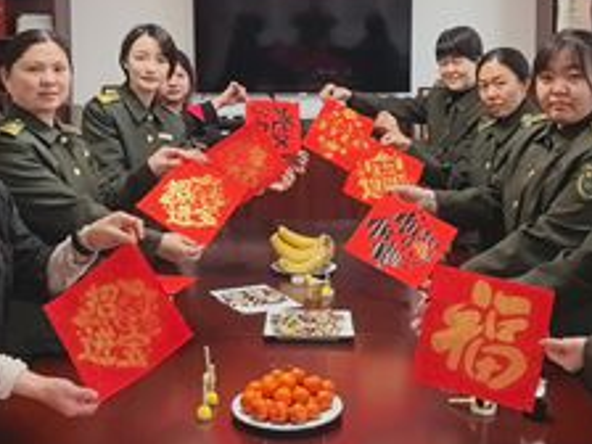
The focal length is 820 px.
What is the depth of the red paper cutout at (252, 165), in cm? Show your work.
Opposite edges: (231, 133), (272, 187)
Real span ≈ 23.0 cm
Span in pixels = √((272 - 231)² + (187 - 133)²) = 68 px
Distance from the camera = focal length · real span / span in pixels = 820 · 23.0 / 68 = 277.4 cm
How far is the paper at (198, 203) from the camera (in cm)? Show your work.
Opposite edges: (219, 168), (167, 231)
Real span ≈ 22.0 cm
Span in pixels = √((219 - 167)² + (231 - 168)²) = 82 px
Distance from the camera = focal length · real span / span in pixels = 820 · 22.0 / 82 = 220.0 cm
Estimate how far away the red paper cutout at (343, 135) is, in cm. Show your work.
Opposite edges: (315, 118), (368, 149)
Real span ≈ 24.7 cm
Span in pixels = √((368 - 315)² + (149 - 118)²) = 61 px
Distance from the camera = focal length · real span / span in pixels = 820 · 24.7 / 61 = 332.0 cm
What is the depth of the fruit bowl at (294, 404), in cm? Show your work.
Opposite edges: (230, 403), (344, 403)
Real span ≈ 24.3 cm
Span in pixels = 344 - 230 = 114 px
Distance from the camera = focal length · real span / span in pixels = 820 · 24.3 / 114 = 174.8 cm
